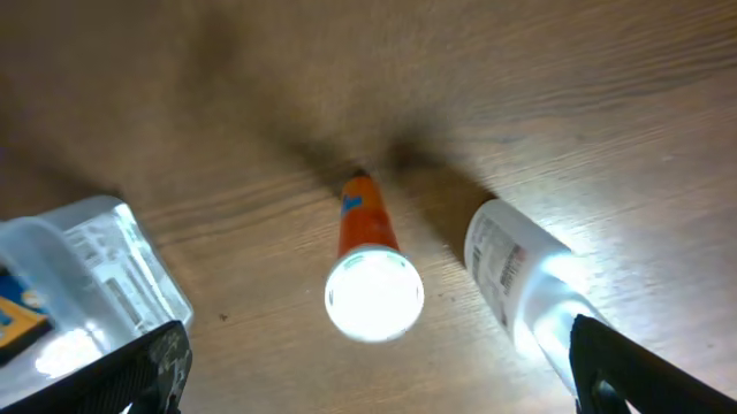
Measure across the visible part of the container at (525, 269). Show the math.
Real size ≈ 5.5 cm
Edges: (504, 329), (569, 249)
Apparent size = √((569 − 504)² + (329 − 249)²) = 103 px
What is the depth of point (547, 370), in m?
0.312
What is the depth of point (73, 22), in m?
0.225
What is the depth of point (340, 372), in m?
0.305
